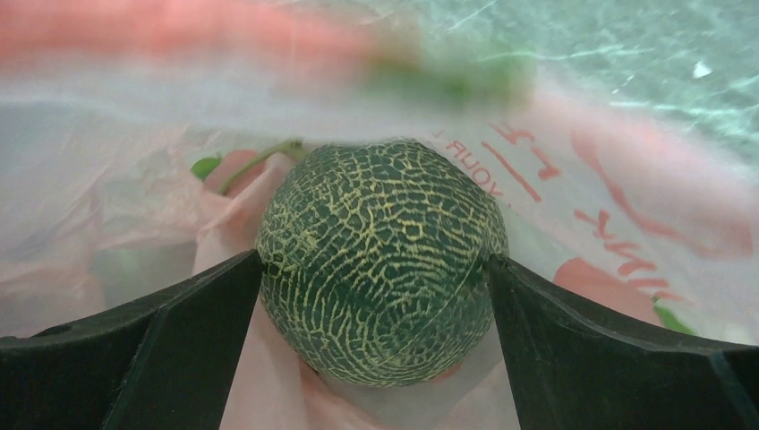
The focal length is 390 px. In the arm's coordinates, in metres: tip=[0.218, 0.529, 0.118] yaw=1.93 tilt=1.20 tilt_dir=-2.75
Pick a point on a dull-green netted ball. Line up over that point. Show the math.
Dull-green netted ball: at (380, 255)
Spot straight below the gripper: (371, 262)
Error right in the image ≈ 0.007 m
Error up in the image ≈ -0.002 m
Image right, in the arm's axes = (cos(yaw), sin(yaw)) = (cos(1.93), sin(1.93)) = (-0.352, 0.936)
Image up, in the arm's axes = (-sin(yaw), cos(yaw)) = (-0.936, -0.352)
Move = error right * image right + error up * image up = 0.007 * (-0.352, 0.936) + (-0.002) * (-0.936, -0.352) = (-0.001, 0.007) m
Target = tip + move = (0.218, 0.529) + (-0.001, 0.007) = (0.217, 0.536) m
Length of the move = sqrt((-0.001)^2 + 0.007^2) = 0.007 m
Lined up before moving (within 0.02 m)? 0.007 < 0.02, so yes
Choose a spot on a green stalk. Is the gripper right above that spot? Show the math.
Green stalk: at (257, 160)
Spot straight below the gripper: (371, 262)
Error right in the image ≈ -0.099 m
Error up in the image ≈ 0.096 m
Image right, in the arm's axes = (cos(yaw), sin(yaw)) = (cos(1.93), sin(1.93)) = (-0.352, 0.936)
Image up, in the arm's axes = (-sin(yaw), cos(yaw)) = (-0.936, -0.352)
Move = error right * image right + error up * image up = -0.099 * (-0.352, 0.936) + 0.096 * (-0.936, -0.352) = (-0.055, -0.126) m
Target = tip + move = (0.218, 0.529) + (-0.055, -0.126) = (0.163, 0.403) m
Length of the move = sqrt((-0.055)^2 + (-0.126)^2) = 0.137 m
Lined up (within 0.02 m)? 0.137 >= 0.02, so no
